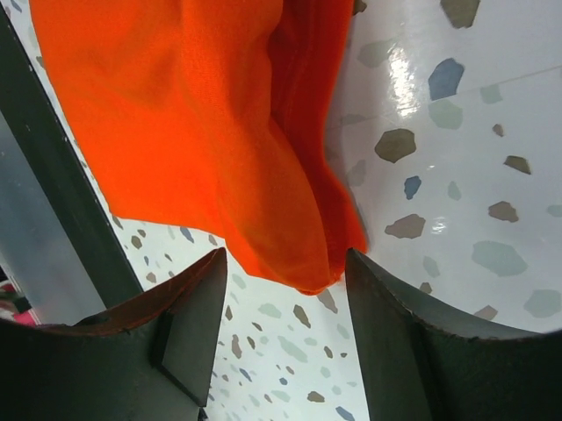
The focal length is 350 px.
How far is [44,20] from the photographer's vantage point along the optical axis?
186 millimetres

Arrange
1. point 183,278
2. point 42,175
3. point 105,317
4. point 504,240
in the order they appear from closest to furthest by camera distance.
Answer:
point 105,317, point 183,278, point 504,240, point 42,175

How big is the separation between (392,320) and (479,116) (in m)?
0.093

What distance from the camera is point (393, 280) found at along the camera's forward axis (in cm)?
10.6

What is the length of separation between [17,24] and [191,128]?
246 millimetres

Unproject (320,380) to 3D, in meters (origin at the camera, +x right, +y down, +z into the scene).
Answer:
(0.024, 0.125, 0.260)

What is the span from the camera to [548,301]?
0.474 feet

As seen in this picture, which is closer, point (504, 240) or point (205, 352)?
point (205, 352)

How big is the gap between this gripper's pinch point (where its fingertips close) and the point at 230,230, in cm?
3.3

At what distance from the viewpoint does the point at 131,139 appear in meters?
0.210

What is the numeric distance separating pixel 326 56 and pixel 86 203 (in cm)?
31.8

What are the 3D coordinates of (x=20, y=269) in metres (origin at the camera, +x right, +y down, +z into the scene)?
(-0.499, 0.100, 0.636)

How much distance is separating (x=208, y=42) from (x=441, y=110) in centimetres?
9.3

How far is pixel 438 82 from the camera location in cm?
13.4

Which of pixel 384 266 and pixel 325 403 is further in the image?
pixel 325 403

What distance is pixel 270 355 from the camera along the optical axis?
0.285 meters

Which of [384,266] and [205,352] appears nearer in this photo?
[205,352]

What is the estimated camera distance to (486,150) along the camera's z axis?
13.4cm

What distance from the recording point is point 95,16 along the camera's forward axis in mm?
168

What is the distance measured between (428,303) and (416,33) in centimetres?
10.4

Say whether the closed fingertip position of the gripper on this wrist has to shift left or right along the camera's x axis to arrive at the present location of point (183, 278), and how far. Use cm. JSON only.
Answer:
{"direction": "left", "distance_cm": 3.1}

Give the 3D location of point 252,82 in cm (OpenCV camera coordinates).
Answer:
(-1.2, -4.4, 11.4)

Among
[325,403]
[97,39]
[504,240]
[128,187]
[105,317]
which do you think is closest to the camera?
[105,317]

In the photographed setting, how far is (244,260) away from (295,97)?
0.268 feet

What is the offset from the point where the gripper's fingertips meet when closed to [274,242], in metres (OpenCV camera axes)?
(-0.004, -0.007, -0.005)

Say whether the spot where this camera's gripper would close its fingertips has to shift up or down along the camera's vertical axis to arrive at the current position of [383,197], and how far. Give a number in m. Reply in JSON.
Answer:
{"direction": "up", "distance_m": 0.027}

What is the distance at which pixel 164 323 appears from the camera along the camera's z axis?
77mm
